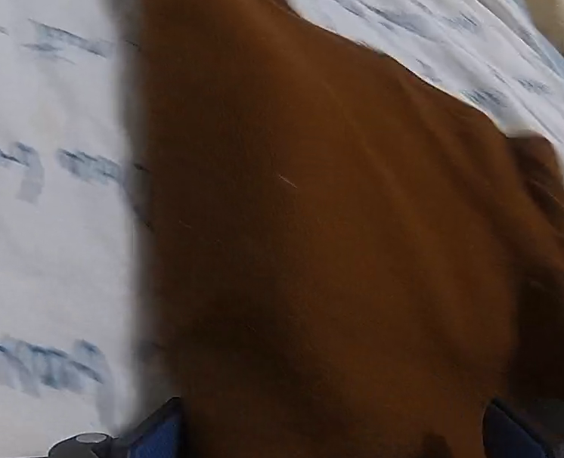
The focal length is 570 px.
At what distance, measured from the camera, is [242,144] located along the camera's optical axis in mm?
168

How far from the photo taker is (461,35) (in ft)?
1.531

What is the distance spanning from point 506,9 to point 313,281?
53.8 cm

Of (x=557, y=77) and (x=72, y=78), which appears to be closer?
(x=72, y=78)

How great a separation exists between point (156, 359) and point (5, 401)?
45 mm

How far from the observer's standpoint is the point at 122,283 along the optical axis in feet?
0.531

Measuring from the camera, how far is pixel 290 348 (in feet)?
0.430

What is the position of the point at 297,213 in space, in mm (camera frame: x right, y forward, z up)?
(4, 156, 4)

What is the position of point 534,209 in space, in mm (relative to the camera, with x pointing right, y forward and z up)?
(117, 246, 10)

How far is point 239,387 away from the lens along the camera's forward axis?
0.431 ft

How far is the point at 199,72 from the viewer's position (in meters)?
0.187

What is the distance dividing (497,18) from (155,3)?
17.29 inches

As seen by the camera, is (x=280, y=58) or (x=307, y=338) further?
(x=280, y=58)

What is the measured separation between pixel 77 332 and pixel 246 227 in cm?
5.5

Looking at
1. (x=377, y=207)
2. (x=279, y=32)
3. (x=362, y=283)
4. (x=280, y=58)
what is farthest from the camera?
(x=279, y=32)

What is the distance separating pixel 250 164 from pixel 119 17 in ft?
0.376

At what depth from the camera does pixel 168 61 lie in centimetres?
19.3

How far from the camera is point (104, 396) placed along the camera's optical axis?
13.9 cm

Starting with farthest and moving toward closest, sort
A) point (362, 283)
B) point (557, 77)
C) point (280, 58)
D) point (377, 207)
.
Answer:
point (557, 77), point (280, 58), point (377, 207), point (362, 283)

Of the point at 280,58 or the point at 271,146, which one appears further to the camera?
the point at 280,58

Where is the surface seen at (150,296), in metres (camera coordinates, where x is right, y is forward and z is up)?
(-0.039, 0.164, -0.019)

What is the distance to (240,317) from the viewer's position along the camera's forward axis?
13.6 cm

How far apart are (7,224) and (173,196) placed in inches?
1.99
